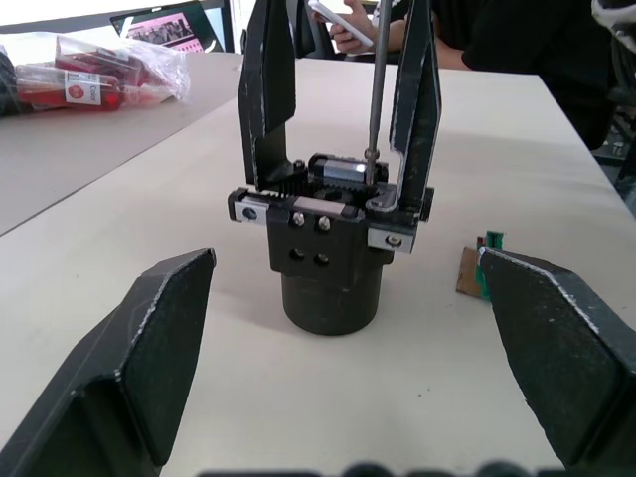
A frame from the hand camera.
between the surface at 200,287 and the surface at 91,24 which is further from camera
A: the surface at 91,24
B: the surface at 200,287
A: the surface at 91,24
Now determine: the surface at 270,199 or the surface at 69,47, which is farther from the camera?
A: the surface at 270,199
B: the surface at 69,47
B: the surface at 69,47
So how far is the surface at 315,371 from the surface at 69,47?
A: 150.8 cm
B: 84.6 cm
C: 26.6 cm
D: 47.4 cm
D: 47.4 cm
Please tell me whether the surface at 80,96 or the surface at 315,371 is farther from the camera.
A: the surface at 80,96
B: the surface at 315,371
A: the surface at 80,96
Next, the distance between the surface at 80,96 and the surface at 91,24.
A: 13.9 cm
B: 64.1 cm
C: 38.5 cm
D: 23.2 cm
B: 64.1 cm
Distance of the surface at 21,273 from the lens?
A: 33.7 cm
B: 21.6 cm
B: 21.6 cm
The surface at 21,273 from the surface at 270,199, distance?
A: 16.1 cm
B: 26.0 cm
A: 16.1 cm
